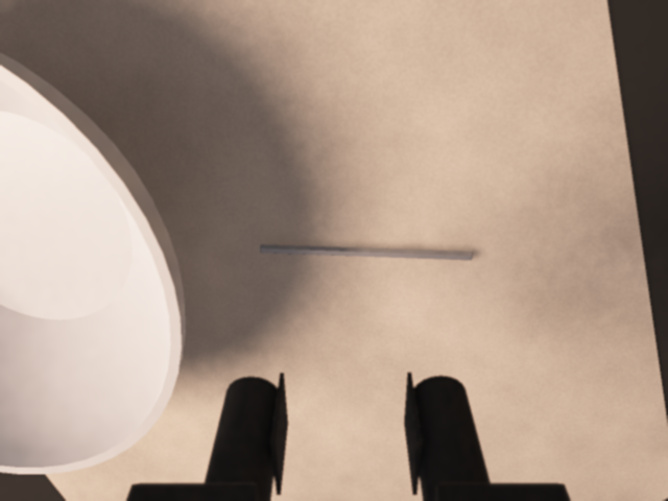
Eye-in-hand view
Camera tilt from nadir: 29 degrees
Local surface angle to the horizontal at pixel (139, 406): 67 degrees
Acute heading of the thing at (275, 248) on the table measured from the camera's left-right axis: 2 degrees
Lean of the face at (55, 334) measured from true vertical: 50 degrees
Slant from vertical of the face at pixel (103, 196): 90 degrees
